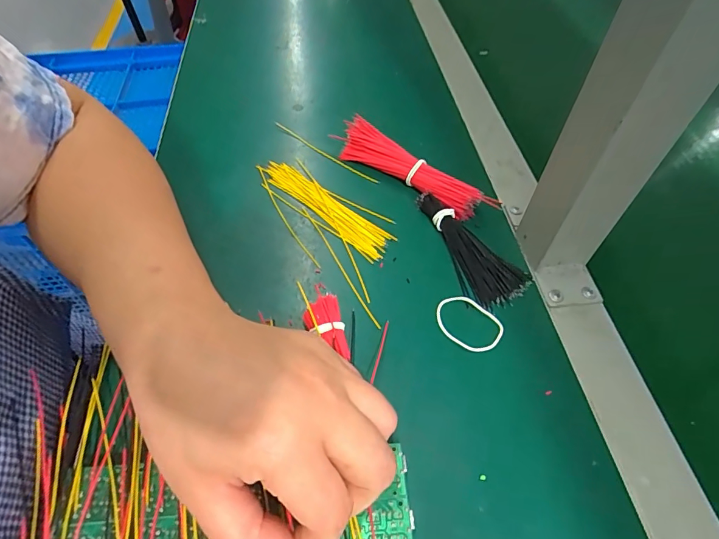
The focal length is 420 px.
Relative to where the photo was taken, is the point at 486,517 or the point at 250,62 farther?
the point at 250,62

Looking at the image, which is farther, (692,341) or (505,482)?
(692,341)

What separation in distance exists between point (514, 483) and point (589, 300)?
137 millimetres

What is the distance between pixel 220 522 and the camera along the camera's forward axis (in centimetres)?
16.9

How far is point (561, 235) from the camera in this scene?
27.4 centimetres

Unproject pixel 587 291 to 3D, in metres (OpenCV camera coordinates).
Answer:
(0.159, 0.015, 0.290)

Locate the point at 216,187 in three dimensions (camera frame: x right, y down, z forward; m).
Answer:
(-0.128, -0.073, 0.371)

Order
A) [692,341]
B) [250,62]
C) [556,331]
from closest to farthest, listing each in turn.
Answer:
1. [556,331]
2. [692,341]
3. [250,62]

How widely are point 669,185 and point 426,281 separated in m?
0.294

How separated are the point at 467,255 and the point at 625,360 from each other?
120mm

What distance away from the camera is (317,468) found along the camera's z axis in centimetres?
16.0

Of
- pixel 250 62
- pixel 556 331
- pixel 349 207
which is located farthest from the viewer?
pixel 250 62

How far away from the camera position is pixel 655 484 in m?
0.221

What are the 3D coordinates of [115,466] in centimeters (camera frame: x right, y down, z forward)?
(-12.7, 10.3, 21.7)

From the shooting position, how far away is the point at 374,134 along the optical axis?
36.7cm

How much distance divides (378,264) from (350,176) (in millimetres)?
105

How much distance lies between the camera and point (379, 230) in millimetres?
328

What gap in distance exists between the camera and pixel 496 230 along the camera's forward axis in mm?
325

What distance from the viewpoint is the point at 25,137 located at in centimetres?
23.9

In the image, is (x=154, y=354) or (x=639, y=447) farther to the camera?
(x=639, y=447)

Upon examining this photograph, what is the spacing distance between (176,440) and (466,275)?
0.213 metres

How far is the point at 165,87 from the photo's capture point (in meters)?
0.899

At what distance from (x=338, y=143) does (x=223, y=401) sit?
10.87 inches
